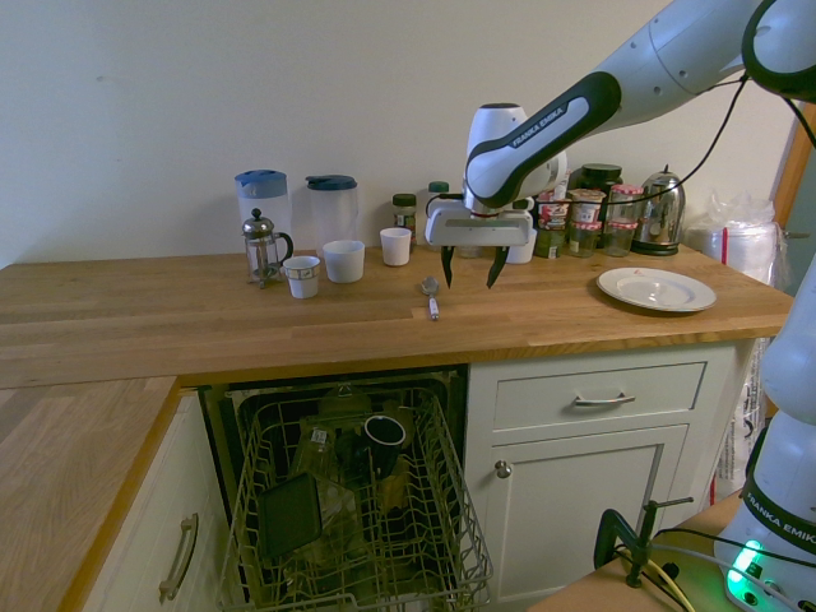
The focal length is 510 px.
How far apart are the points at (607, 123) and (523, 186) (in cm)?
15.2
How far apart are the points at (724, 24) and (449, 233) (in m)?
0.511
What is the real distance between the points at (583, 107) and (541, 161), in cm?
8.6
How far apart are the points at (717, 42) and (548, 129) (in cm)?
20.0
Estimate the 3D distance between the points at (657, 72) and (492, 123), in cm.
27.6
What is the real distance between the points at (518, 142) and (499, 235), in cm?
27.1
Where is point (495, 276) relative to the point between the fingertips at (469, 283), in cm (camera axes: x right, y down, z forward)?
4.9, -1.5, -1.6
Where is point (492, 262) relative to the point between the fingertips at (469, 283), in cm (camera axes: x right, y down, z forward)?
4.3, -4.2, -2.3
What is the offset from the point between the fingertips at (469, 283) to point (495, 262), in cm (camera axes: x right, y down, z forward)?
4.6, -4.1, -3.4
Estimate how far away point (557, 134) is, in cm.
67.2
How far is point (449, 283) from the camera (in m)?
1.018
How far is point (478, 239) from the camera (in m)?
0.962
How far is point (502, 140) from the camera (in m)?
0.729
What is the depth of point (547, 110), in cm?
67.2
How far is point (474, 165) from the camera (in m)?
0.762
